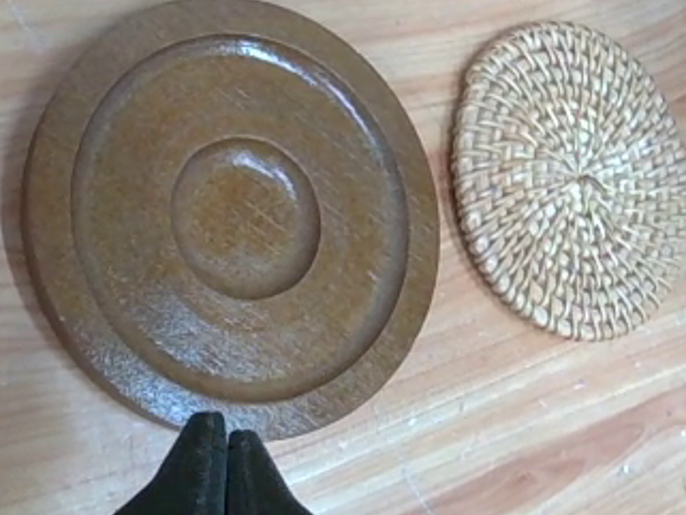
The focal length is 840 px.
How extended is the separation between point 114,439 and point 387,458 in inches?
3.07

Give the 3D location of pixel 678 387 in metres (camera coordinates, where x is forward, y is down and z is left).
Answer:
(0.293, 0.044, -0.111)

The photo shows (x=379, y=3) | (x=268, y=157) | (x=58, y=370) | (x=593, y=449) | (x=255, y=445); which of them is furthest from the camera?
(x=593, y=449)

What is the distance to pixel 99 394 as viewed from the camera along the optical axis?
18.9 centimetres

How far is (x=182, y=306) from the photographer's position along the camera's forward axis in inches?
7.64

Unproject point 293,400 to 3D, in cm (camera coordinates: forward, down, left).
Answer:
(20.4, 3.5, 1.2)

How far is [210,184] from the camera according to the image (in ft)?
0.668

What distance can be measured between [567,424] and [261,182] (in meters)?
0.126

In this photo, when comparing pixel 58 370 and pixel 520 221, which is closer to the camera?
pixel 58 370

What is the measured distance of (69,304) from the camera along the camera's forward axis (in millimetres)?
180

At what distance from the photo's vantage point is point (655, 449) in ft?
0.930

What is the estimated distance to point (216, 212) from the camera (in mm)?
204

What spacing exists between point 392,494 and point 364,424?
0.84 inches

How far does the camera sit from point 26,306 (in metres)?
0.183

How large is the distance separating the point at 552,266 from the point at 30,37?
0.527ft

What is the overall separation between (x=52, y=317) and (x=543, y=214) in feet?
0.493

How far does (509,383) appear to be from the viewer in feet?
0.836

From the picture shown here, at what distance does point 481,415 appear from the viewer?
0.813 ft

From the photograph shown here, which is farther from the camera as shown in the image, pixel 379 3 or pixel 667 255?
pixel 667 255

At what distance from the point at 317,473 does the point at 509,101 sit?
12.4cm

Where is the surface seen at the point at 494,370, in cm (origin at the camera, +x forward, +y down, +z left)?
(25.2, 3.4, -4.4)

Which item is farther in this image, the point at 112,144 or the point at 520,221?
the point at 520,221

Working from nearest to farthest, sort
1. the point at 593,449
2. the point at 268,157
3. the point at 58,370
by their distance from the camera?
1. the point at 58,370
2. the point at 268,157
3. the point at 593,449
